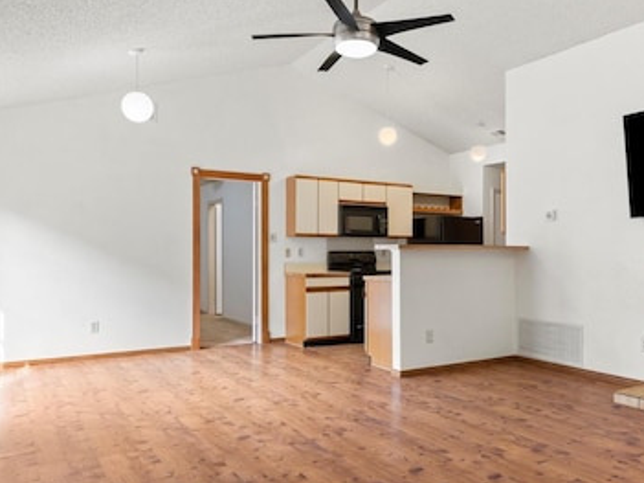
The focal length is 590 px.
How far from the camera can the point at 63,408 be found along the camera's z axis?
14.6 ft

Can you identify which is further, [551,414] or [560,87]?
[560,87]

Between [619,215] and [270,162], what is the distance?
4164 mm

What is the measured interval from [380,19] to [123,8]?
266 cm

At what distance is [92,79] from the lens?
575 cm

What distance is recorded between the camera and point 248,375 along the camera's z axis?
5.45 m

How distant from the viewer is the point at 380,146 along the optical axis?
26.8ft

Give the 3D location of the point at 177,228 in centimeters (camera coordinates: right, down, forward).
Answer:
(-159, -14, 682)

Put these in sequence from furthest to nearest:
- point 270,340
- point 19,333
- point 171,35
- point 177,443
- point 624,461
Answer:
point 270,340 > point 19,333 > point 171,35 > point 177,443 > point 624,461

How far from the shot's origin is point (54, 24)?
155 inches

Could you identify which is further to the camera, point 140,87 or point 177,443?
point 140,87

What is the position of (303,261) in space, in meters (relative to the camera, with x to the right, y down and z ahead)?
(-0.21, 0.26, 7.60)

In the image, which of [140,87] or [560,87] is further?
[140,87]

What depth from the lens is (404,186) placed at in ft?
26.5

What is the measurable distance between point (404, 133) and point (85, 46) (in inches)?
189

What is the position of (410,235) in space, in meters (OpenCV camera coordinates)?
(1.23, -0.07, 8.03)

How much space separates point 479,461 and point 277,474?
104cm

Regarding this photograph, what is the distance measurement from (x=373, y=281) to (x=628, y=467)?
3.20 metres

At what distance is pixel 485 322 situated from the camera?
18.5 ft

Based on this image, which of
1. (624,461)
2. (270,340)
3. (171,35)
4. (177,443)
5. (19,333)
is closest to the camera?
(624,461)

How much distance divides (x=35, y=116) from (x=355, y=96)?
3735 mm

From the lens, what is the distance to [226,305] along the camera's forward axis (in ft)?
33.9

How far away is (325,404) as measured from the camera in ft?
14.1
